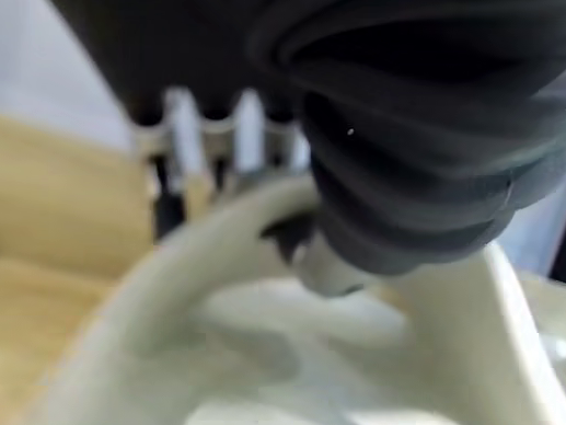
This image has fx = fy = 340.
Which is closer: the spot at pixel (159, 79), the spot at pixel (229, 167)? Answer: the spot at pixel (159, 79)
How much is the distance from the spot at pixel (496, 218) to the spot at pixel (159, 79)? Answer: 0.091 m
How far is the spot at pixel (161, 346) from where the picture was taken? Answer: 0.154 m
